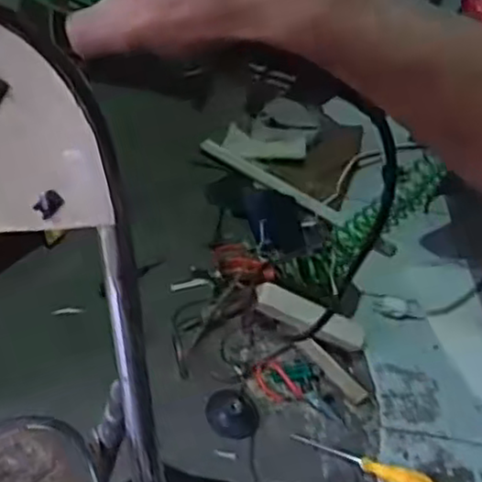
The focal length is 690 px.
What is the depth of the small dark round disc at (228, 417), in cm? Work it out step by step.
Edge pixels: (205, 414), (258, 414)
Physical span ≈ 8.6 cm
Span in pixels = 258 - 205 = 53 px
Distance = focal length × physical span / span in pixels = 690 × 8.6 / 53 = 112.0 cm
